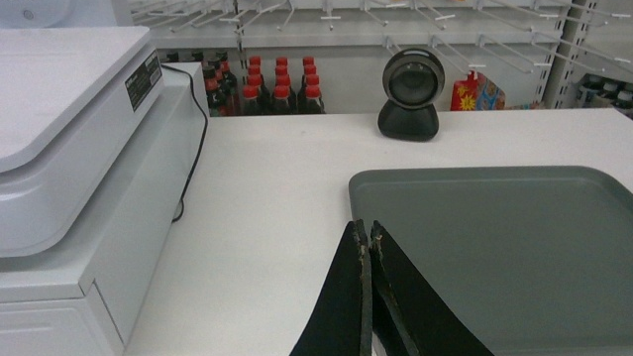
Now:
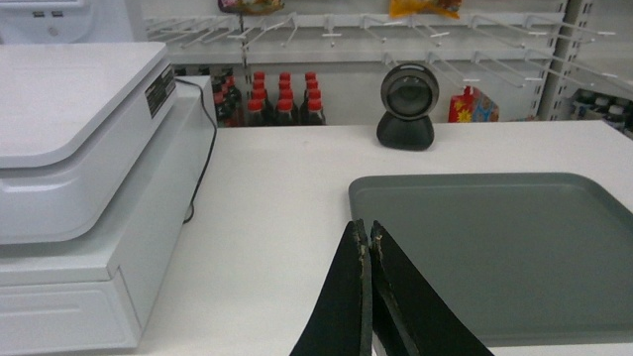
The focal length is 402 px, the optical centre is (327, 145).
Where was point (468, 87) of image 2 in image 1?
[472, 72]
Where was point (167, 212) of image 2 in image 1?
[153, 213]
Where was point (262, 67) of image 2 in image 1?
[257, 52]
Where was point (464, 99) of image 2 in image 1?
[467, 85]
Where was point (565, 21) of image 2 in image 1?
[574, 2]
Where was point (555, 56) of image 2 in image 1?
[562, 39]
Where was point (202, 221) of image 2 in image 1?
[192, 221]
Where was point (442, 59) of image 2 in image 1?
[445, 43]
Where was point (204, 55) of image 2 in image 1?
[197, 39]
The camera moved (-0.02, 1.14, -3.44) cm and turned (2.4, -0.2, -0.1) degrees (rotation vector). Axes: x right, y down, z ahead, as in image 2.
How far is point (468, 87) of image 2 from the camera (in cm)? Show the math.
Match in image 1: (472, 72)
Lens distortion: small
Without the rotation = (472, 72) rotated by (-2.4, 0.2, 0.1) degrees = (473, 89)
Shift in x = 473 - 468 = 5 px, too small to triangulate
Estimated depth: about 112.3 cm
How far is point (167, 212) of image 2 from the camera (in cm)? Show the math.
Match in image 1: (153, 213)
Lens distortion: small
Without the rotation = (153, 213) rotated by (-2.4, 0.2, 0.1) degrees = (153, 230)
Shift in y = 230 - 212 = 18 px
Pixels from centre = 230 - 145 = 85 px
Depth = (focal length * move down - pixels from centre * move ahead) / shift = (402 * 1.14 - 85 * (-3.44)) / 18 = (458.28 - (-292.4)) / 18 = 750.68 / 18 = 41.7 cm
